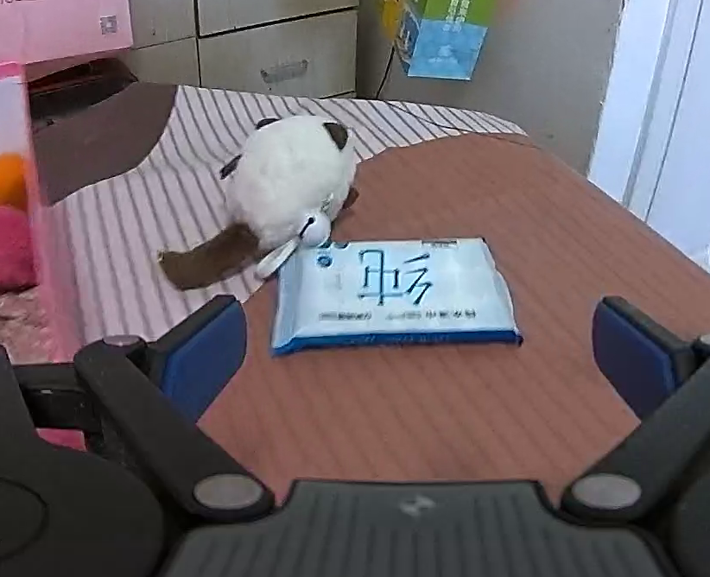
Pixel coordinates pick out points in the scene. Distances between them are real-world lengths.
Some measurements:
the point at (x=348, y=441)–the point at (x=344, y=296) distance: 0.083 m
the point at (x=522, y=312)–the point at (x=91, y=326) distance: 0.243 m
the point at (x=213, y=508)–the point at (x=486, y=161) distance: 0.464 m
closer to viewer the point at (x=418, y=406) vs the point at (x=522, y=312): the point at (x=418, y=406)
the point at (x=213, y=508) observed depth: 0.062 m
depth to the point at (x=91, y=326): 0.340 m
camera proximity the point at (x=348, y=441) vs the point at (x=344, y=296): the point at (x=348, y=441)
